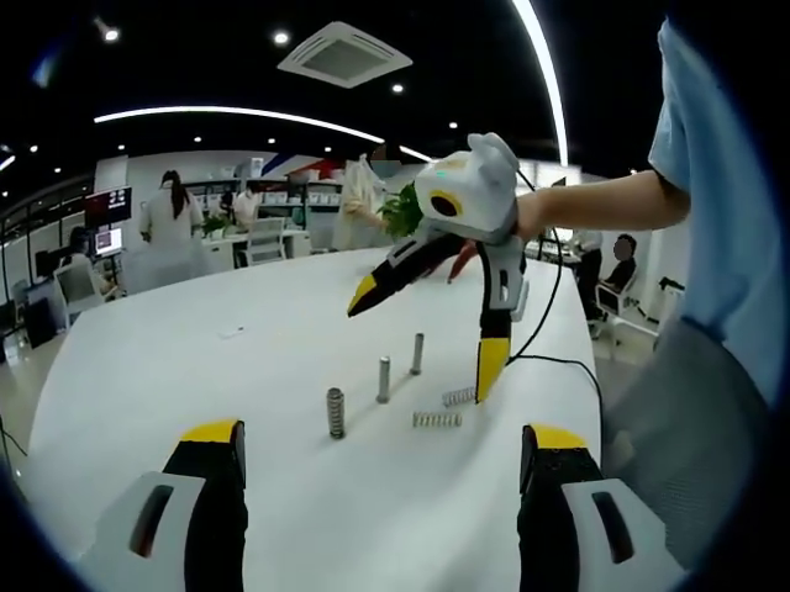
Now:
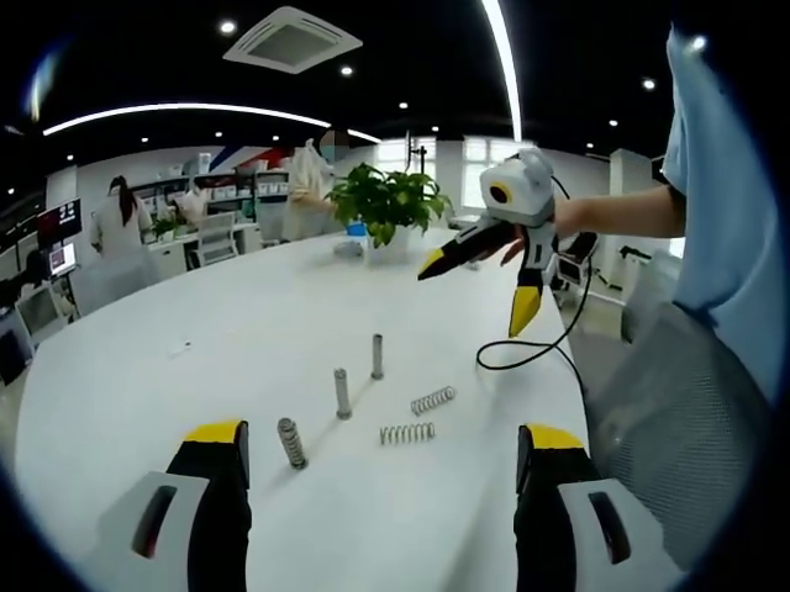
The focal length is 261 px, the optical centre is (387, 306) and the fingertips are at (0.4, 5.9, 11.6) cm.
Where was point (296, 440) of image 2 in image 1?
[341, 410]
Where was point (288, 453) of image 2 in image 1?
[330, 421]
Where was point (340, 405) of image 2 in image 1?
[380, 390]
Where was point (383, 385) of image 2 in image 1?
[419, 379]
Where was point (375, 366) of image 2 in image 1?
[415, 363]
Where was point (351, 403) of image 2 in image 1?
[390, 390]
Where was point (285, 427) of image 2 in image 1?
[334, 395]
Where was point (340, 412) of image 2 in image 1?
[379, 397]
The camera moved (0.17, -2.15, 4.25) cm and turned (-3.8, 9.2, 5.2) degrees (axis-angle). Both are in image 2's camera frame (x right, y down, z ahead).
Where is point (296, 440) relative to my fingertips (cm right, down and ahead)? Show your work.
In image 1: (341, 410)
Lens distortion: too large to triangulate
Depth ≈ 17.7 cm
Right of the camera ≈ -7.2 cm
Down from the camera ≈ 10.6 cm
Offset = (right, down, depth) - fingertips = (-7.2, 10.6, 17.7) - (0.4, 5.9, 11.6) = (-7.6, 4.7, 6.1) cm
If I closed now, would that point be between the fingertips? no
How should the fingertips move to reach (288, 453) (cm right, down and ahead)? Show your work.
In image 1: (330, 421)
Lens distortion: too large to triangulate
Depth ≈ 18.0 cm
Right of the camera ≈ -8.3 cm
Down from the camera ≈ 12.2 cm
Offset = (right, down, depth) - fingertips = (-8.3, 12.2, 18.0) - (0.4, 5.9, 11.6) = (-8.7, 6.3, 6.4) cm
If I closed now, would that point be between the fingertips? no
